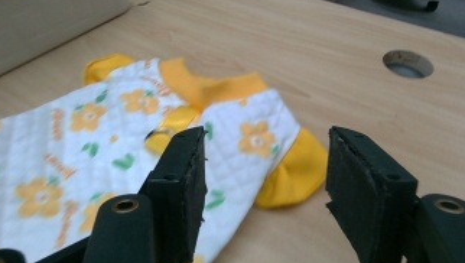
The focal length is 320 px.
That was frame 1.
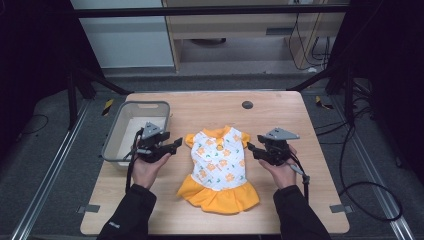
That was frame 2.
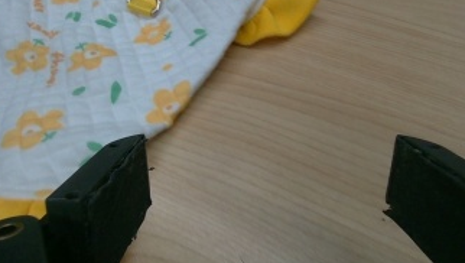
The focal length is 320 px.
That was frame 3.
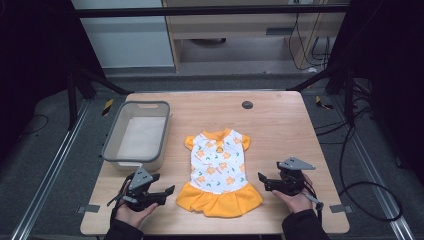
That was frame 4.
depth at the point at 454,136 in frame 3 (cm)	15.2
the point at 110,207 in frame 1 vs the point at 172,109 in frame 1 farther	point at 172,109 in frame 1
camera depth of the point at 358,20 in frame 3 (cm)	21.6
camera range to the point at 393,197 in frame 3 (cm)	9.2
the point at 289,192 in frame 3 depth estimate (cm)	14.3
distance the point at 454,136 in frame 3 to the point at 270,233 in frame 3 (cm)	10.4
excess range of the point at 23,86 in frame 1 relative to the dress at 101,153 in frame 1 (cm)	8.1
